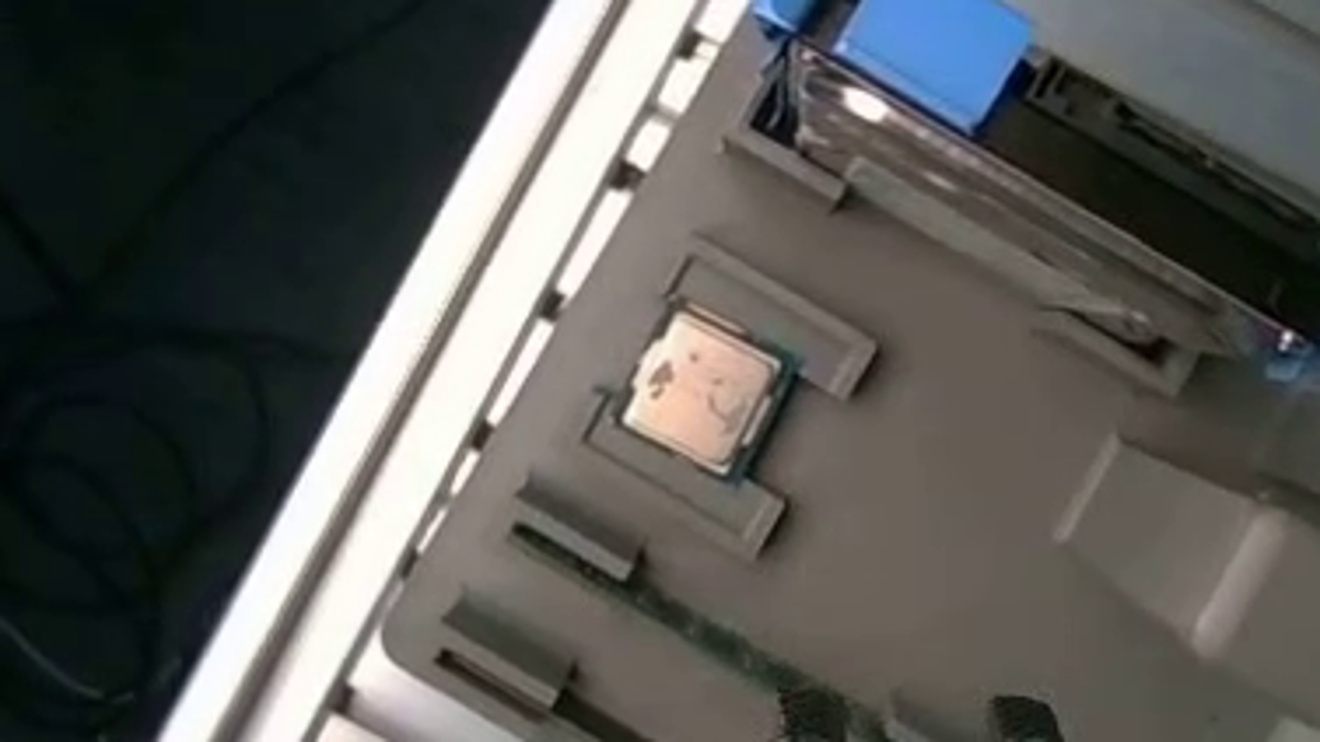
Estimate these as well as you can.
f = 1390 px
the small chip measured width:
3.6 cm.
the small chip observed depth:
35.5 cm.
